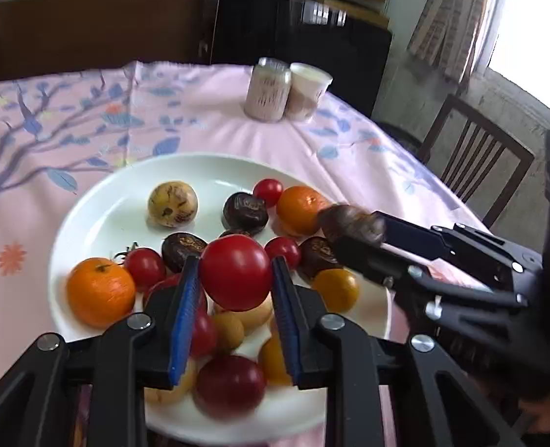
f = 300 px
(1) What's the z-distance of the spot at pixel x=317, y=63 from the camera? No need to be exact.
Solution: Roughly 1.23 m
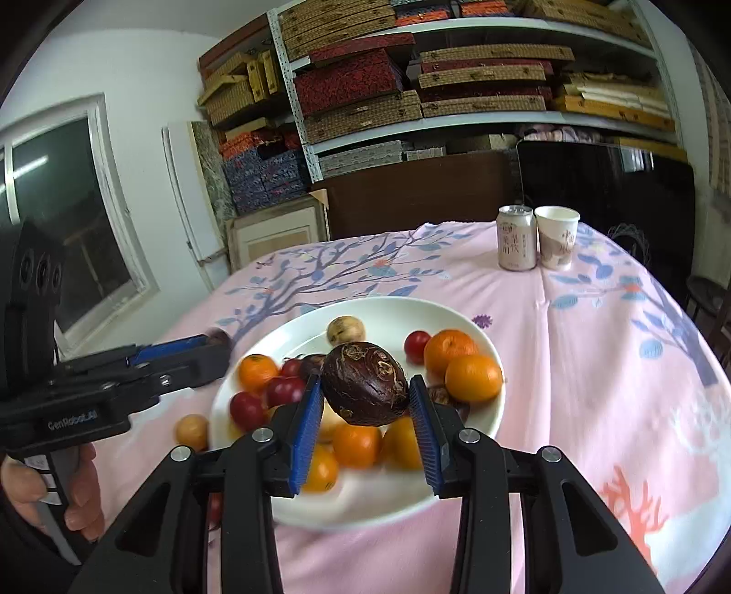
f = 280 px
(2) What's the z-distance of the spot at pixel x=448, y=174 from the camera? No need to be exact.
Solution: Roughly 1.03 m
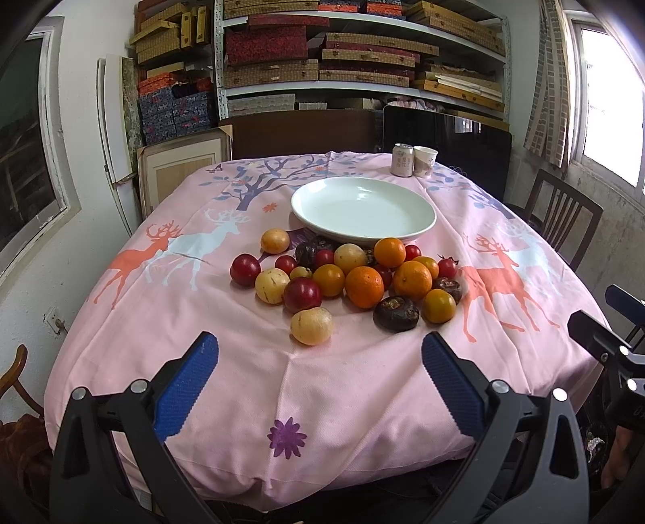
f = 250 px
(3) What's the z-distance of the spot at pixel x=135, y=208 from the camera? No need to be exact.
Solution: Roughly 1.28 m
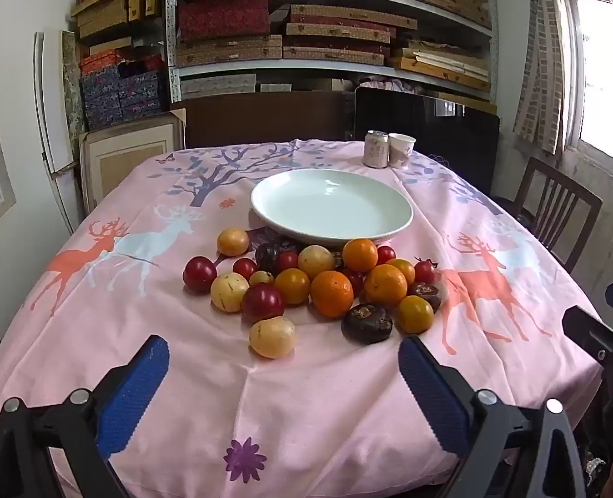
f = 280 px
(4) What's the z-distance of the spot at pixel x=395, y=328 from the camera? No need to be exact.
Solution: Roughly 0.26 m
